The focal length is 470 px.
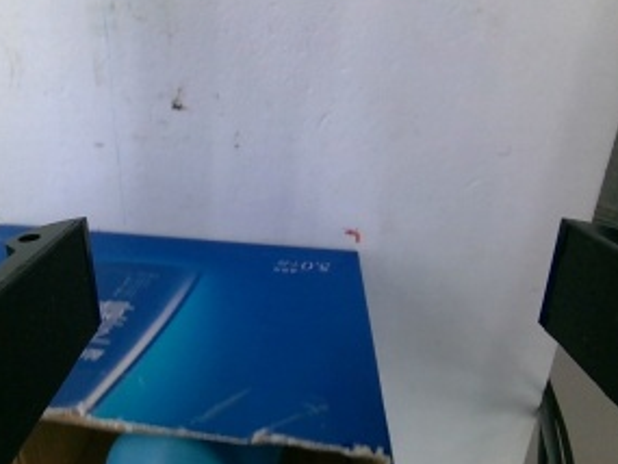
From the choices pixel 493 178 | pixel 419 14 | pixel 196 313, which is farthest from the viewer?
pixel 493 178

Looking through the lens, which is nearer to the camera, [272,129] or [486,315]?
[272,129]

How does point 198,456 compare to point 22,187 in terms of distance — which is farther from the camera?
point 22,187

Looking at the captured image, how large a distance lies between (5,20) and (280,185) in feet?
0.622

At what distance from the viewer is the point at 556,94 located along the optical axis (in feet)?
0.904

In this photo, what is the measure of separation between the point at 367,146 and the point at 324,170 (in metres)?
0.030

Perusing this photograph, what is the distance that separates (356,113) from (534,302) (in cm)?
17.5

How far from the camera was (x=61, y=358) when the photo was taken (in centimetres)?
8.2

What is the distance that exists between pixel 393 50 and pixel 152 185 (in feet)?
0.549

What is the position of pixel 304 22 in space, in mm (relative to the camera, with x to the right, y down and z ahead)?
(-3, -117, 262)

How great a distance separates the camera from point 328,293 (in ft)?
0.831

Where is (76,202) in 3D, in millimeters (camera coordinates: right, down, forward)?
(-154, -19, 302)

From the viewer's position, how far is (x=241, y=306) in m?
0.233

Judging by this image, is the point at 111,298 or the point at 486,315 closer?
the point at 111,298

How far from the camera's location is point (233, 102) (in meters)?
0.278

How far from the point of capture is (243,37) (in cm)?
26.5

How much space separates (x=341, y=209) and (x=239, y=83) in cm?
9.9

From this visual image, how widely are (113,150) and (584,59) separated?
0.919 feet

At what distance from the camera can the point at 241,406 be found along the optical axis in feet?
0.556

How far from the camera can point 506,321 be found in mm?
331

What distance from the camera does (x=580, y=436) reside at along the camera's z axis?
4.076ft

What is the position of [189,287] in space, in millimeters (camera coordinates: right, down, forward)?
(-63, 29, 246)

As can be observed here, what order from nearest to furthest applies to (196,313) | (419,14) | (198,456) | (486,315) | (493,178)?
(198,456)
(196,313)
(419,14)
(493,178)
(486,315)
